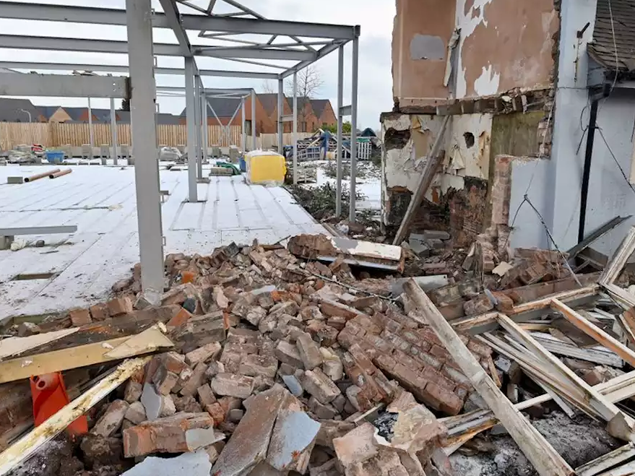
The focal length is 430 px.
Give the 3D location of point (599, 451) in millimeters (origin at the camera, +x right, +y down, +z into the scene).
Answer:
(1743, 1303, 2837)

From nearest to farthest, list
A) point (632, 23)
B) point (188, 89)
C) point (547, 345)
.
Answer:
point (547, 345)
point (632, 23)
point (188, 89)

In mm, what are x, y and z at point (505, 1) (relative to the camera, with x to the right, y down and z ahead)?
(2733, -3443, 5998)

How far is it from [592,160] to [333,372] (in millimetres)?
4836

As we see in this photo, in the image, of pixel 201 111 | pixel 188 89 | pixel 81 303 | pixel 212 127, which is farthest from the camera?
pixel 212 127

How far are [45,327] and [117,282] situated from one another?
166 centimetres

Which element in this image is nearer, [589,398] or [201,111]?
[589,398]

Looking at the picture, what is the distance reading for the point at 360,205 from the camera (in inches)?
446

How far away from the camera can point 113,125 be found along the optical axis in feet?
59.3

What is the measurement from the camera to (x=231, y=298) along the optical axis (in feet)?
13.2

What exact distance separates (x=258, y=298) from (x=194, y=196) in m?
6.83

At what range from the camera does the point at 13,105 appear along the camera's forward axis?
4194 cm

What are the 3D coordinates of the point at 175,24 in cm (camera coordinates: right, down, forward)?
(-212, -319, 615)

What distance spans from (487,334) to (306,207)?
716 centimetres

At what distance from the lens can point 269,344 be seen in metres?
3.21

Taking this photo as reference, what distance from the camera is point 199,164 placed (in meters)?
13.3

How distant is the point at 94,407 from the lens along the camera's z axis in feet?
8.61

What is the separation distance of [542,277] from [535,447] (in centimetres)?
295

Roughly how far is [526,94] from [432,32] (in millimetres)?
2421

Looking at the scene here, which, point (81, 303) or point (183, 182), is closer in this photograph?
point (81, 303)

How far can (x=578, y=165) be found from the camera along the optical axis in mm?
5687

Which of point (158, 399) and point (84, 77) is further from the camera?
point (84, 77)

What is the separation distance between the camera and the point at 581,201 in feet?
19.2
